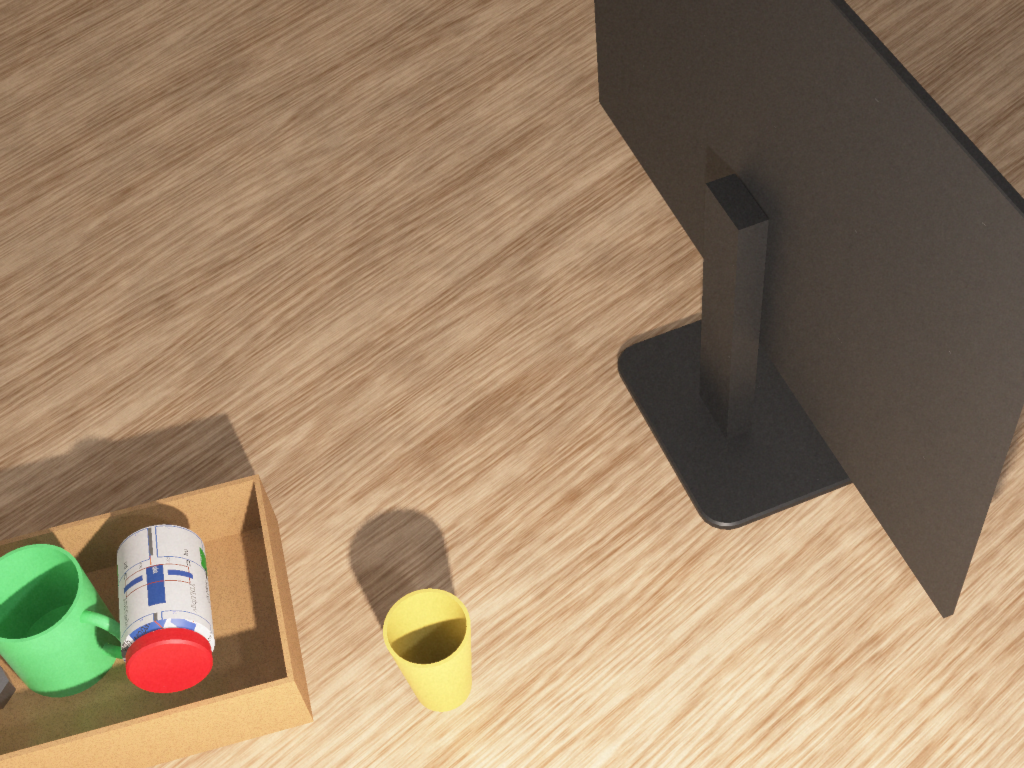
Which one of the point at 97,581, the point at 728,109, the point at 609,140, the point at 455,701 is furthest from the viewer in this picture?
the point at 609,140

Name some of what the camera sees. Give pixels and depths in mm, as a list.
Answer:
- jar (164, 608): 1079 mm
- mug (38, 606): 1201 mm

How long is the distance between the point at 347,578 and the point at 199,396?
262mm

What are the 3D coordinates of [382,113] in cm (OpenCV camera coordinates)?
(-14.6, -30.4, 158.0)

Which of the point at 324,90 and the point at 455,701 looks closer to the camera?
the point at 455,701

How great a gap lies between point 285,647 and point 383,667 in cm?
10.0

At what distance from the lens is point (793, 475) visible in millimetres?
1229

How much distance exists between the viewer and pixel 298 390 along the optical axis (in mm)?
1348

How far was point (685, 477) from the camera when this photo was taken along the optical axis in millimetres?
1237

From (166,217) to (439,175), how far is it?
0.296 meters

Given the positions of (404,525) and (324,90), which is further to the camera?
(324,90)

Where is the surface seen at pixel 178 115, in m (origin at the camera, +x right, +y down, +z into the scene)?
(-0.382, -0.307, 1.609)

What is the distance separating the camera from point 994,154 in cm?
145.8

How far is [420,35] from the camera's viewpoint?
1.658 meters

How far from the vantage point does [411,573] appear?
3.982 feet

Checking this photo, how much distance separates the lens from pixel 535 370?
1.337m

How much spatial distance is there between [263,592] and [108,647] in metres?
0.135

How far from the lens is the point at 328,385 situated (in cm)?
134.8
